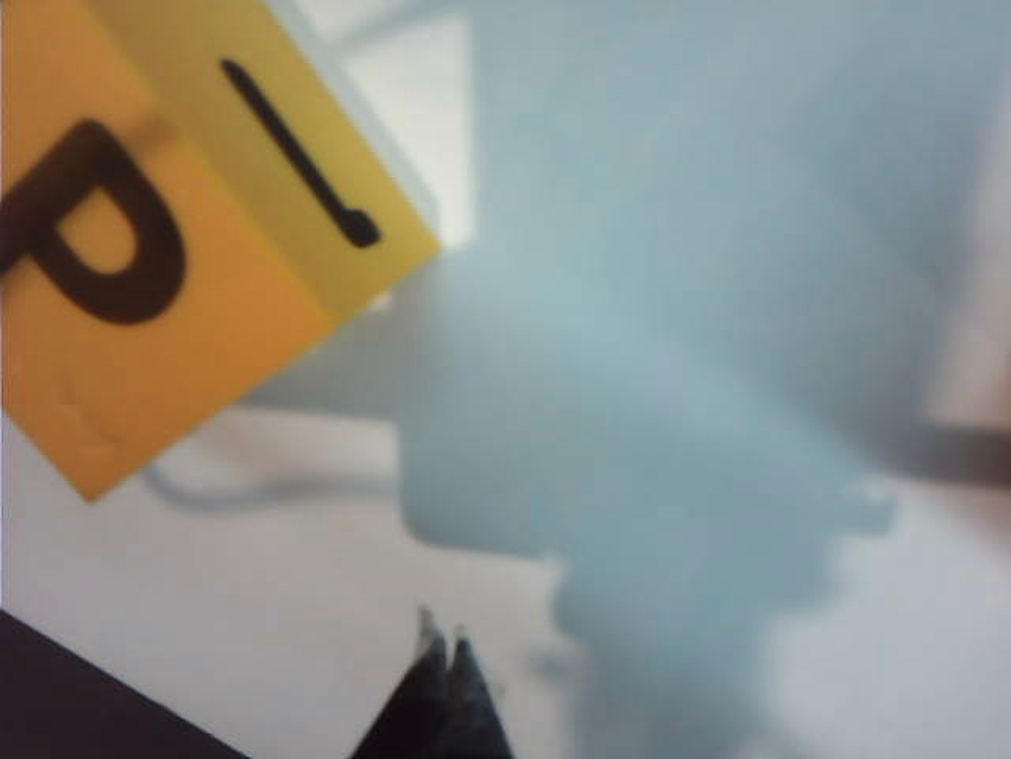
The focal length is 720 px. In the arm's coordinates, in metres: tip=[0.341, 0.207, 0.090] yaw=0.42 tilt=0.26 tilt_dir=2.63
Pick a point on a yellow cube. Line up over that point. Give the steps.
Yellow cube: at (201, 217)
Spot straight below the gripper: (522, 461)
Gap right in the image ≈ -0.031 m
Gap up in the image ≈ 0.055 m
Image right, in the arm's axes = (cos(yaw), sin(yaw)) = (cos(0.42), sin(0.42)) = (0.913, 0.408)
Image up, in the arm's axes = (-sin(yaw), cos(yaw)) = (-0.408, 0.913)
Move = gap right × image right + gap up × image up = -0.031 × (0.913, 0.408) + 0.055 × (-0.408, 0.913) = (-0.051, 0.038) m
Target = tip + move = (0.341, 0.207) + (-0.051, 0.038) = (0.290, 0.245) m
Length of the move = √((-0.051)² + 0.038²) = 0.064 m
Lined up before the move (within 0.02 m)? 0.064 ≥ 0.02, so no
